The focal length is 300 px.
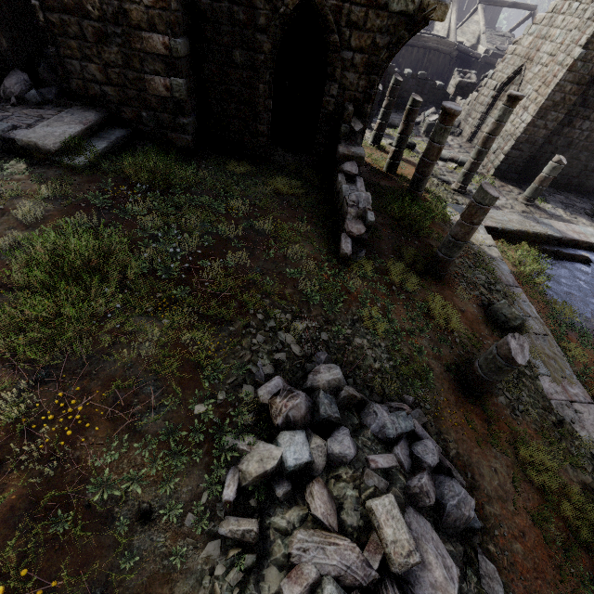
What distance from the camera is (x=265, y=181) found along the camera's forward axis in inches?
343

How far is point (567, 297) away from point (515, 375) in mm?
5859

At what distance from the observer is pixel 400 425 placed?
4609 mm

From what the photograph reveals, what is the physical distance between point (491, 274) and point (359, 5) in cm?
820

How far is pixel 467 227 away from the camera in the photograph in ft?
23.4

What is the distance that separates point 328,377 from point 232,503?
2072mm

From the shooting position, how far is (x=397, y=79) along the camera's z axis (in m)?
13.6

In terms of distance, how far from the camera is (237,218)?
6738mm

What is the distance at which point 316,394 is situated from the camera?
4.33 metres

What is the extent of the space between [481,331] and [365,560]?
618cm

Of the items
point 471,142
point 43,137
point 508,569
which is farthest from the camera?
point 471,142

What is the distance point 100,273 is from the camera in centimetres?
469

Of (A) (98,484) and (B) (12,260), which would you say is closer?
(A) (98,484)

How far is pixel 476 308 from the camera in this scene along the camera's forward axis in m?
7.98

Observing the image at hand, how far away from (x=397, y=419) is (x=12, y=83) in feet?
39.4

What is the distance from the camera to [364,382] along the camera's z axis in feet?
17.4

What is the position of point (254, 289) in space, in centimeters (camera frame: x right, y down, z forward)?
(-78, -15, 552)

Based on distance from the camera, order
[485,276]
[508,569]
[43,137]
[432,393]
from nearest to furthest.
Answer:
[508,569] → [432,393] → [43,137] → [485,276]

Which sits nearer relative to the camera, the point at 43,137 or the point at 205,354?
the point at 205,354

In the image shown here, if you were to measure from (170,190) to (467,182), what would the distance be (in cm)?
1278

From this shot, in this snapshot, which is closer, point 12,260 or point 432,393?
point 12,260

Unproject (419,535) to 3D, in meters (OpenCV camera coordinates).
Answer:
(1.46, 2.84, 3.54)

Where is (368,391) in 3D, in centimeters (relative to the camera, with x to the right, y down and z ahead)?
(125, 165, 521)
